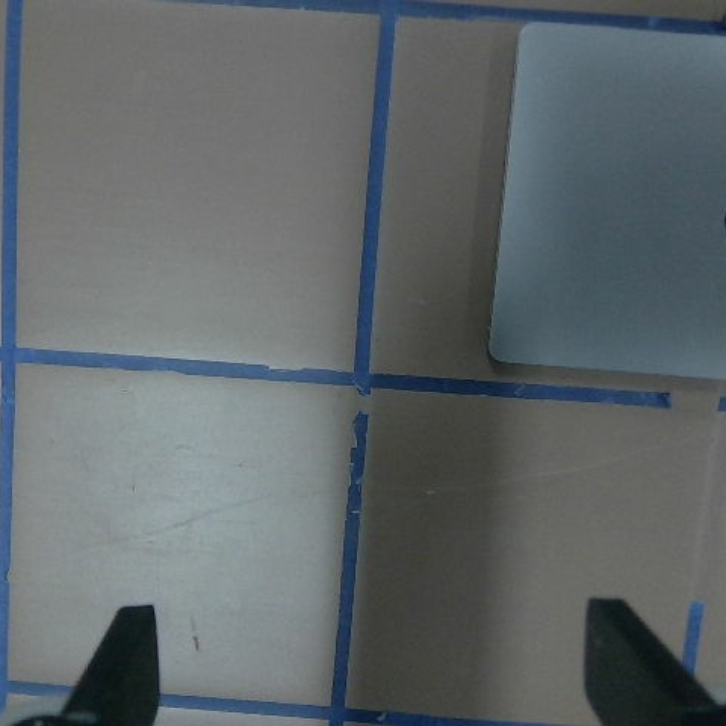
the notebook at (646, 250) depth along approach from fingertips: 0.302 metres
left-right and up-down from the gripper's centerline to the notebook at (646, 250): 0.198 metres to the right, 0.098 metres up
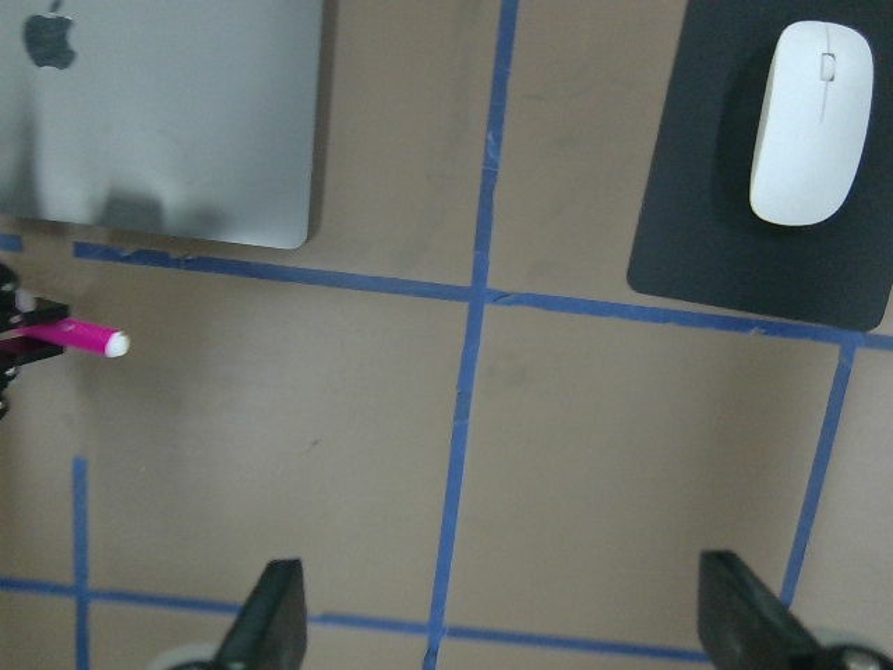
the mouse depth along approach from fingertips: 0.218 metres
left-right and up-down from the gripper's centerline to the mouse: 0.192 metres to the right, 0.173 metres up
